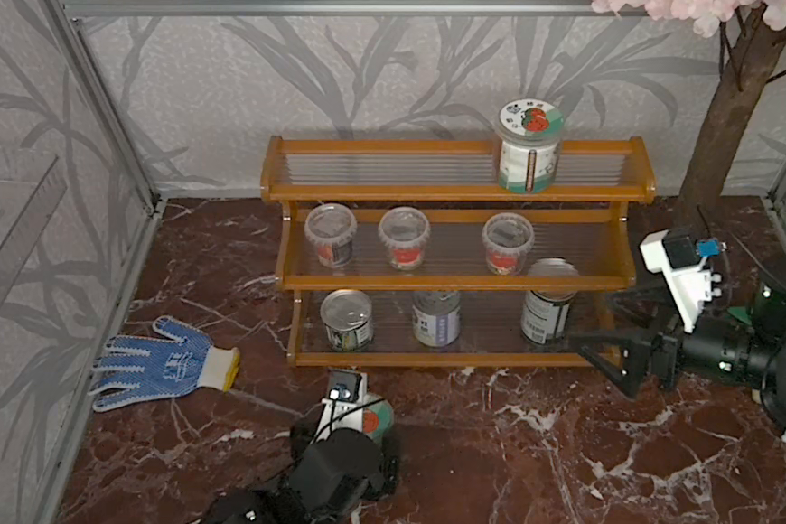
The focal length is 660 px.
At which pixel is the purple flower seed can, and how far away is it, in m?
(437, 317), 0.957 m
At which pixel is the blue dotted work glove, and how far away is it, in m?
(134, 370), 0.993 m
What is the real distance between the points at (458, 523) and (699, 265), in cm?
47.7
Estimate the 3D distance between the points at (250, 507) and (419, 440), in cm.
36.4
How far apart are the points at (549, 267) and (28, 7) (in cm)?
81.2
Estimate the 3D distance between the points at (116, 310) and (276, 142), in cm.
48.2
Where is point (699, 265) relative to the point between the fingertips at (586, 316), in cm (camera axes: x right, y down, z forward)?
8.1, -5.5, -8.9
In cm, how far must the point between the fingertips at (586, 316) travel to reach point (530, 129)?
23.6
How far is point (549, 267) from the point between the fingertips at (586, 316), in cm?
25.4
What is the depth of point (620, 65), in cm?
107.7
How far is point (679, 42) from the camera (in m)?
1.05
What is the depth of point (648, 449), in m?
0.93
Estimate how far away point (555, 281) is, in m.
0.93
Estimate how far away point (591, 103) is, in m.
1.14
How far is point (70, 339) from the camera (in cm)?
103.3
